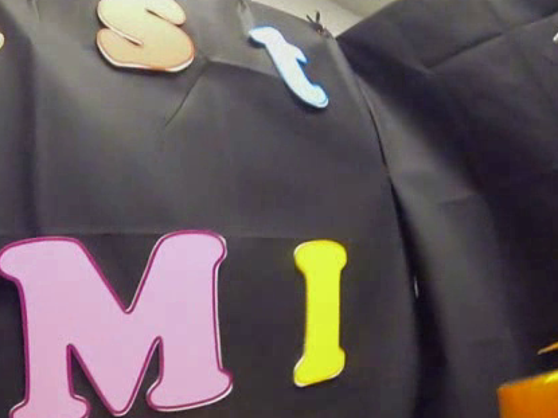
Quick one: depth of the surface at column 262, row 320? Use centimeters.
73
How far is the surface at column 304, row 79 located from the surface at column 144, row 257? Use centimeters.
65
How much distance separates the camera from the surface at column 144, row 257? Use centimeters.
61
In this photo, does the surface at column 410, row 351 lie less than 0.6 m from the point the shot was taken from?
Nope.
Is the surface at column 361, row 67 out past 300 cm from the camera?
Nope.
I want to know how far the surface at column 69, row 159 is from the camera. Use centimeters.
58
